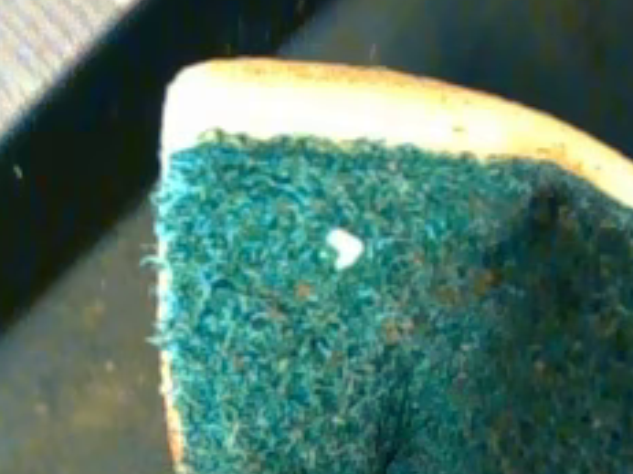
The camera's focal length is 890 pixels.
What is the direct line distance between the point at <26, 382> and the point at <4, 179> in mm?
Straight-line distance, the point at <26, 382> to the point at <4, 179>: 46 mm.
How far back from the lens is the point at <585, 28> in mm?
From where the picture was taken, the point at <585, 28> is about 167 mm away.
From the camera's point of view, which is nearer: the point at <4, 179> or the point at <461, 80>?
Looking at the point at <4, 179> and the point at <461, 80>, what sits nearer the lens is the point at <4, 179>.
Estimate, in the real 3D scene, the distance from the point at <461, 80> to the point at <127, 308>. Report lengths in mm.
The distance separating the point at <461, 80> and the point at <127, 308> is roughly 74 mm.
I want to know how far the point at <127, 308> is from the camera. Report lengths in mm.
The camera sees the point at <127, 308> at a depth of 164 mm.
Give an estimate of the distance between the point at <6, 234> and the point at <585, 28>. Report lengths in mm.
Going straight from the point at <6, 234> to the point at <585, 28> covers 108 mm.
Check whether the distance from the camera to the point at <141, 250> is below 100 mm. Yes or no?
no
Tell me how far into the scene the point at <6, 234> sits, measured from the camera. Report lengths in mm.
From where the picture was taken, the point at <6, 234> is about 144 mm away.
